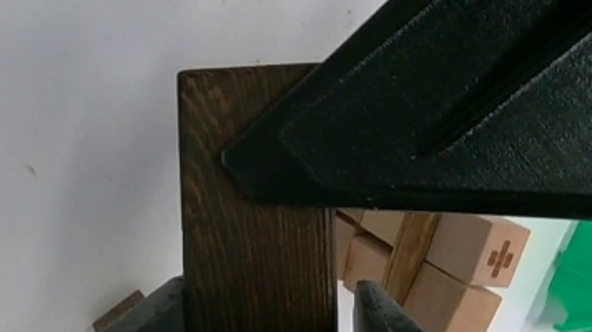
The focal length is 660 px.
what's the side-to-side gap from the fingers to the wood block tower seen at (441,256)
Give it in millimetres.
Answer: right 72 mm
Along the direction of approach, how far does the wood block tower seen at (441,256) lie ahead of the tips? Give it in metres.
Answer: 0.098 m
